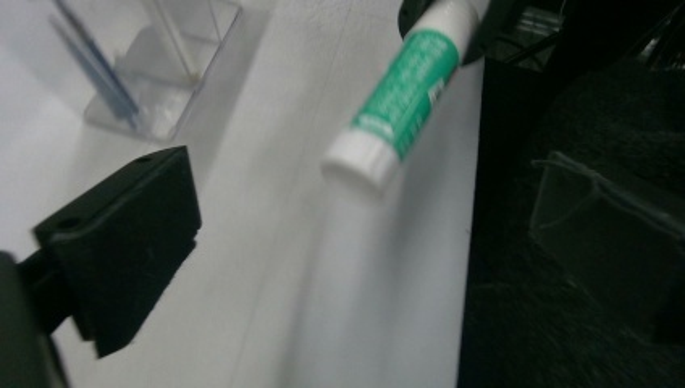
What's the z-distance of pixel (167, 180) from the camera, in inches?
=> 3.0
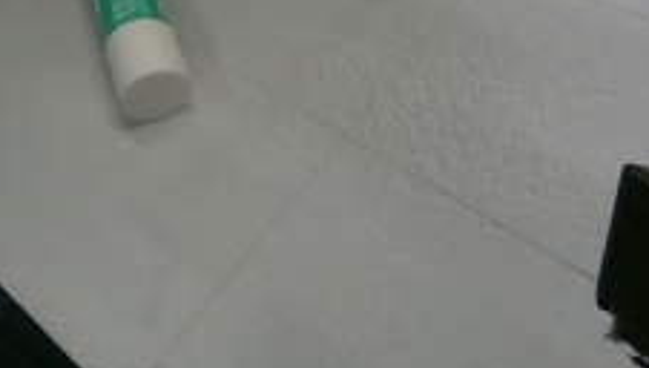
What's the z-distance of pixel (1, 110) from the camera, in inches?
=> 9.0
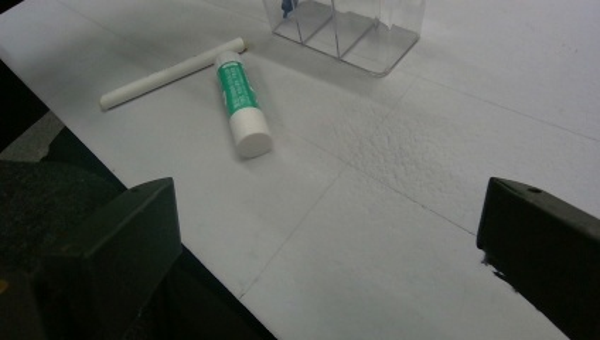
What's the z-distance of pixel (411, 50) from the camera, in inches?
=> 9.9
